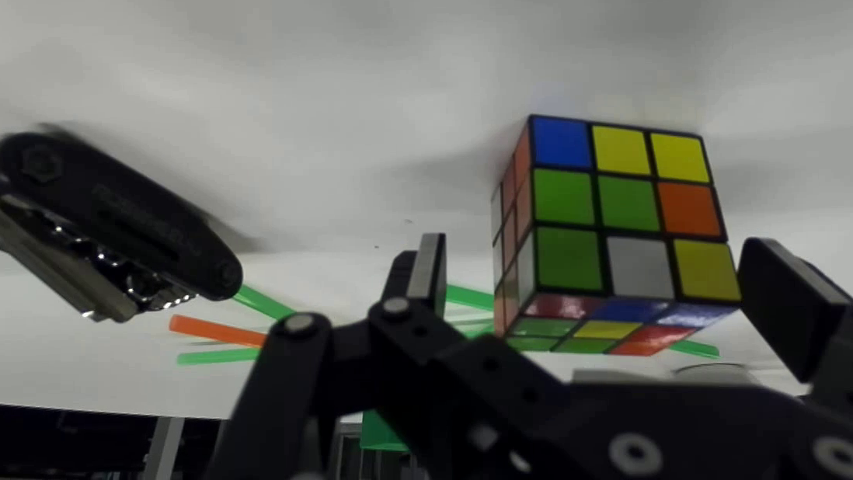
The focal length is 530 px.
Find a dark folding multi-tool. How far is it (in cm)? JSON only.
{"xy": [127, 231], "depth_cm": 16.6}
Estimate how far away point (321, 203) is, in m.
0.19
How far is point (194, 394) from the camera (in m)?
0.51
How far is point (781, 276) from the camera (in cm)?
14.0
